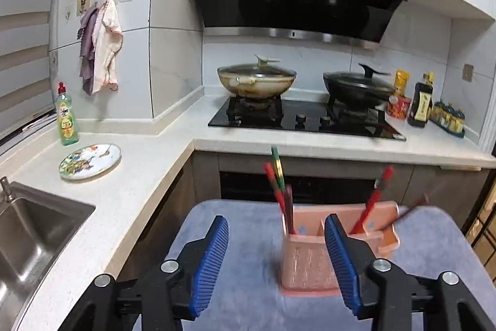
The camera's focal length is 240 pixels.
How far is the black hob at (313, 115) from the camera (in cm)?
102.7
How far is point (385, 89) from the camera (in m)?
0.847
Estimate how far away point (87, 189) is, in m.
0.444
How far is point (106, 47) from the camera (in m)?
0.565
